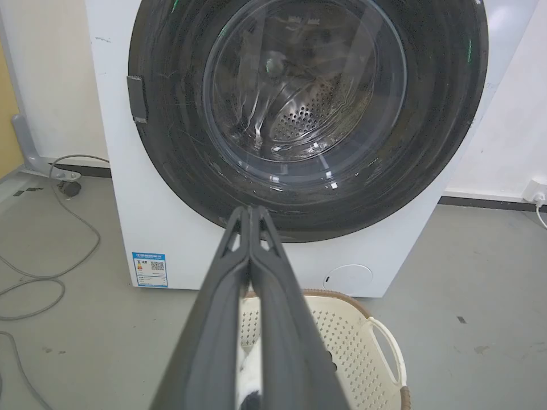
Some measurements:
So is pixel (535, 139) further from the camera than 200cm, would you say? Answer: No.
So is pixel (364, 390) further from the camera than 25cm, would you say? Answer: Yes.
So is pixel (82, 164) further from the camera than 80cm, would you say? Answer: Yes.
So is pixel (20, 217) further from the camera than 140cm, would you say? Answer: No.
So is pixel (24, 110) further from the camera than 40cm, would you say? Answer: Yes.
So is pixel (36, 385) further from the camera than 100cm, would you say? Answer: No.
